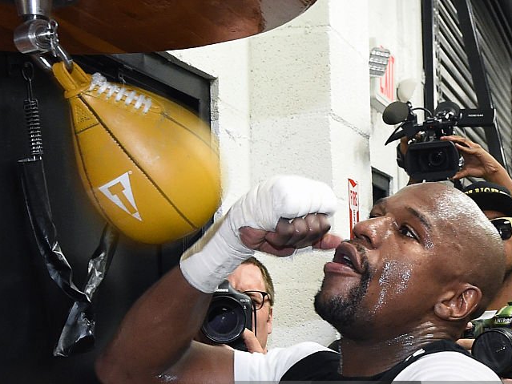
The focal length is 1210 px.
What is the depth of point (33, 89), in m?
2.17
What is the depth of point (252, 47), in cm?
282.5
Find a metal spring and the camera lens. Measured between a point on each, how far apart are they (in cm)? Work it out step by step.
Metal spring: pixel (34, 127), depth ~ 199.9 cm
Camera lens: pixel (499, 349), depth ~ 191.9 cm
Offset across the image ~ 83.0 cm
Depth offset = 199.9 - 191.9 = 8.0 cm
Straight-line distance = sqrt(offset across the image**2 + depth offset**2) = sqrt(83.0**2 + 8.0**2) = 83.4 cm
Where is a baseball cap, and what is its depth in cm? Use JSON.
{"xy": [493, 200], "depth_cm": 247.0}
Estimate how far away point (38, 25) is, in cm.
154.9
